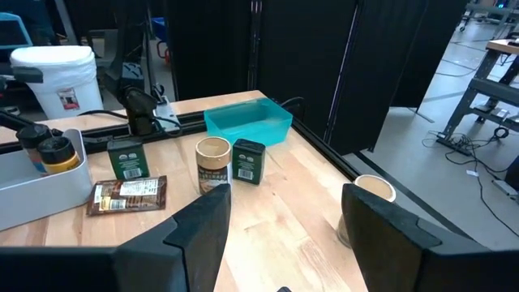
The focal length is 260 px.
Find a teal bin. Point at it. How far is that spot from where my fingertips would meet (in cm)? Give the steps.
Where the fingertips would meet: at (286, 191), depth ≈ 10.9 cm
Teal bin: at (237, 122), depth ≈ 67.4 cm
Ahead = object depth - fingertip depth = 67.4 - 10.9 = 56.5 cm
Right of the fingertips ≈ -7.3 cm
Down from the fingertips ≈ -8.2 cm
Total distance = √(ahead² + right² + down²) = √(56.5² + (-7.3)² + (-8.2)²) = 57.6 cm
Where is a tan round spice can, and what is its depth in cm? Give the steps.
Position in the image: (213, 146)
Edge pixels: (197, 166), (230, 164)
Apparent size = √((230 - 197)² + (166 - 164)²) = 33 px
Physical size ≈ 5.4 cm
Depth = focal length · physical size / apparent size = 260 · 5.4 / 33 = 42.5 cm
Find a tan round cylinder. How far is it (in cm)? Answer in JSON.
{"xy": [374, 183], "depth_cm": 38.5}
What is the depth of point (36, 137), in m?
0.44
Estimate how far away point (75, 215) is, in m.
0.43
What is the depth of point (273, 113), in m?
0.67
